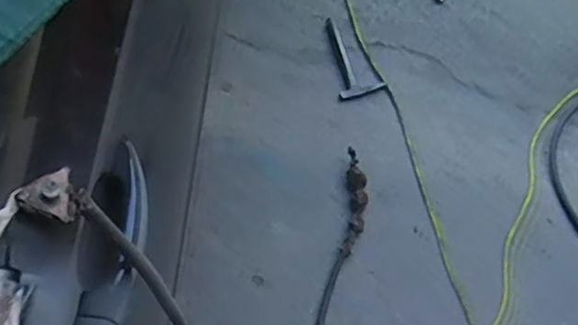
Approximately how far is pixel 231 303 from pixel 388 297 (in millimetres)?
334

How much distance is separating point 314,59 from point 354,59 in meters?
0.10

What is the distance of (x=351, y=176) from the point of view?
1.41 metres

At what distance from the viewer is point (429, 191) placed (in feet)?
4.59

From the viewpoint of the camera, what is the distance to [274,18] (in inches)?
63.87

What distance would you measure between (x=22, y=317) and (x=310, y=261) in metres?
0.93

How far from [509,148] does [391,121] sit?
28.4 centimetres

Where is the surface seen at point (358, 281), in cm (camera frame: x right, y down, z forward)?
(15.0, 25.5, 132.5)

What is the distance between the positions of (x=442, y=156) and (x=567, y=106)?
362 mm

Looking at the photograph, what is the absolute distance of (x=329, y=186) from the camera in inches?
55.45

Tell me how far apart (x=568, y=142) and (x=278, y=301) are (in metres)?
0.78

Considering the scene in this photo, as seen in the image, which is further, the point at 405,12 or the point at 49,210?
the point at 405,12

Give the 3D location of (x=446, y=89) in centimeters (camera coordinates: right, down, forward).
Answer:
(38.2, -17.4, 153.8)

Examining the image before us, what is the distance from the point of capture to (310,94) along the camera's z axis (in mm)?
1523

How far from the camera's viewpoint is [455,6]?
159.4cm

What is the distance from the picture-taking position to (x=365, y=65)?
1568 mm

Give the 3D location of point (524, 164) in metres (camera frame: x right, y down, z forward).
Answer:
(0.543, 0.006, 1.446)

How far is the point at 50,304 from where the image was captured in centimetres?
46.6

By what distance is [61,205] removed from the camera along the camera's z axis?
0.46 m
